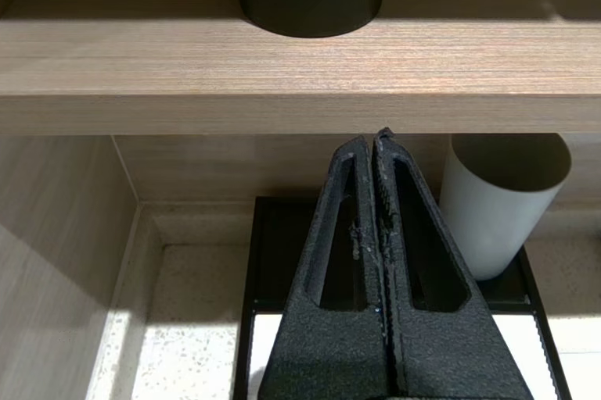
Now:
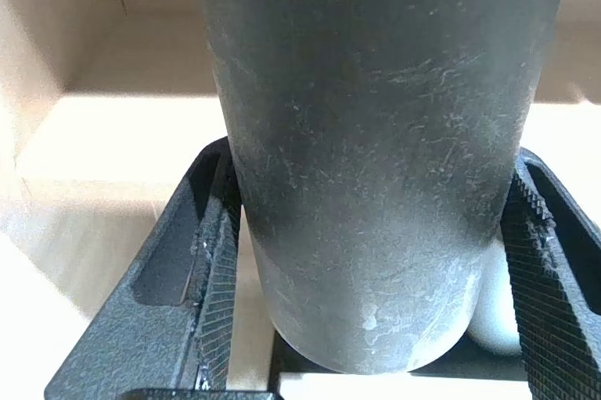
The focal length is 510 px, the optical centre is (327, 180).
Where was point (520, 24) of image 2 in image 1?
moved
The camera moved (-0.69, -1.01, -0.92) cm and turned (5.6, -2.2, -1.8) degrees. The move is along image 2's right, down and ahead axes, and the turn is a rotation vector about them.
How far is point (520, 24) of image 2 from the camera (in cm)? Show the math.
Match in image 1: it moved, so can't triangulate
Depth ~ 7.2 cm
